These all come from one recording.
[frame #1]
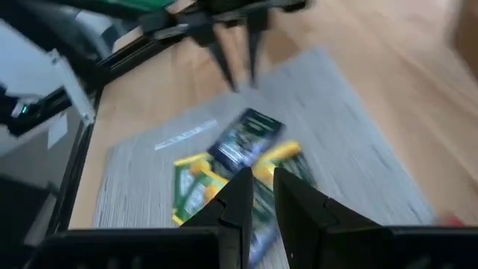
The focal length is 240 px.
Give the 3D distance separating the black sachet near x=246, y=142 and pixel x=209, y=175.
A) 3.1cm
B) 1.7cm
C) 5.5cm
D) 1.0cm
C) 5.5cm

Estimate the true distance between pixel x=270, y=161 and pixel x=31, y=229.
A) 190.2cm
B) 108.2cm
A) 190.2cm

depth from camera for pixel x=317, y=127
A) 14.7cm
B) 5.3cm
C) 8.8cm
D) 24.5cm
D) 24.5cm

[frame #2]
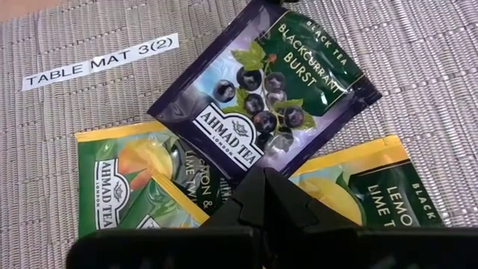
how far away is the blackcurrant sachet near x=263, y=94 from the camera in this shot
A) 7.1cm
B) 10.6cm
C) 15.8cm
B) 10.6cm

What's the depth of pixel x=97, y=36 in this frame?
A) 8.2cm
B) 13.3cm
B) 13.3cm

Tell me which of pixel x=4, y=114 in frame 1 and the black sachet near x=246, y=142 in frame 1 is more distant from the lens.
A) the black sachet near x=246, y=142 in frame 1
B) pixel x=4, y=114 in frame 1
B) pixel x=4, y=114 in frame 1

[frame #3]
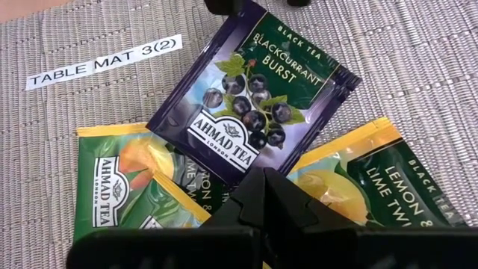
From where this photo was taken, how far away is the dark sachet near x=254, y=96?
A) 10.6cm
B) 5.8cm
A) 10.6cm

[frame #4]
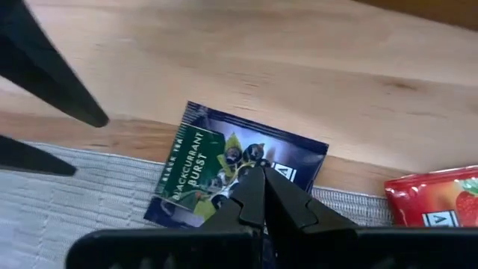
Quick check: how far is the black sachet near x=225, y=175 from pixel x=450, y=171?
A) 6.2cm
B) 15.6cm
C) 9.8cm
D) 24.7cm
C) 9.8cm

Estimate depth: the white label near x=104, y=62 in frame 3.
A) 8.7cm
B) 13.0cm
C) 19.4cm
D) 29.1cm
B) 13.0cm

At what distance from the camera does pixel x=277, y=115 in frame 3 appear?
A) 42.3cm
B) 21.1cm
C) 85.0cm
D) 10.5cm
D) 10.5cm

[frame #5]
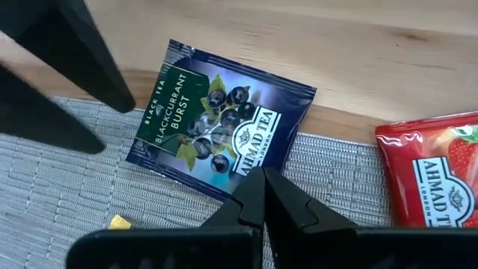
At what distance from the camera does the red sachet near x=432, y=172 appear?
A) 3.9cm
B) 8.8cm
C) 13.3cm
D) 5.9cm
B) 8.8cm

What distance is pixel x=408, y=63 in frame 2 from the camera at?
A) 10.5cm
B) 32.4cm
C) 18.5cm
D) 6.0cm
A) 10.5cm

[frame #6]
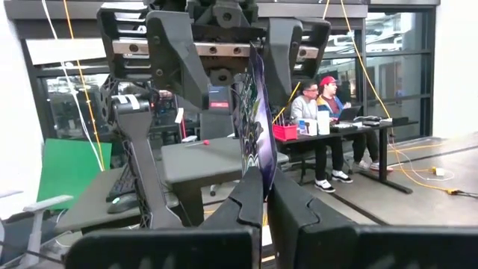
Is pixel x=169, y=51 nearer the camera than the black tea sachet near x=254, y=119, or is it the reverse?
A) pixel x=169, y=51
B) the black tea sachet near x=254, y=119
B) the black tea sachet near x=254, y=119

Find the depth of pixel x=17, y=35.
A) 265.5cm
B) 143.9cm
A) 265.5cm

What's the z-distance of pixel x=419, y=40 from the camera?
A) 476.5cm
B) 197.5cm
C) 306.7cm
A) 476.5cm

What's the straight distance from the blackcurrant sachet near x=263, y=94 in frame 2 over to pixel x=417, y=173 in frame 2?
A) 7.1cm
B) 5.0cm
A) 7.1cm

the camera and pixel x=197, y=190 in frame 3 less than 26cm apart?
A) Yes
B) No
A) Yes

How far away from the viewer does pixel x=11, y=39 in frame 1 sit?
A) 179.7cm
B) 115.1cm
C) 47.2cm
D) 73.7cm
A) 179.7cm

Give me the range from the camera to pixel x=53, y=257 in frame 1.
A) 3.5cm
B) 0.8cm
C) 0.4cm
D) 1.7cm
A) 3.5cm

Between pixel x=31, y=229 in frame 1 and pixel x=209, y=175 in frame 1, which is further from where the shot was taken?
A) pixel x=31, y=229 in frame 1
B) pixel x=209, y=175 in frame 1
A) pixel x=31, y=229 in frame 1

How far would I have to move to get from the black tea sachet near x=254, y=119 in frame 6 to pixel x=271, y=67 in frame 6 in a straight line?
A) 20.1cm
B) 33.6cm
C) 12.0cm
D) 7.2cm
D) 7.2cm

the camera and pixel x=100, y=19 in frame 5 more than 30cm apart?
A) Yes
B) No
B) No

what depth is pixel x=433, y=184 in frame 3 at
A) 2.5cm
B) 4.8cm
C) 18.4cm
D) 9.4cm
D) 9.4cm

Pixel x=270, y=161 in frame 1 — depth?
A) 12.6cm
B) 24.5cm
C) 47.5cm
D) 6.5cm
B) 24.5cm

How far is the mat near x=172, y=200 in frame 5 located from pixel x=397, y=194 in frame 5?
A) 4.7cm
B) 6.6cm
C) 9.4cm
C) 9.4cm

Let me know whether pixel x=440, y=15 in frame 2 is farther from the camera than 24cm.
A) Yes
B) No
B) No

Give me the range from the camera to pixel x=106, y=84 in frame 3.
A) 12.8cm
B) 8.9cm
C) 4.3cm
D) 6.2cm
A) 12.8cm

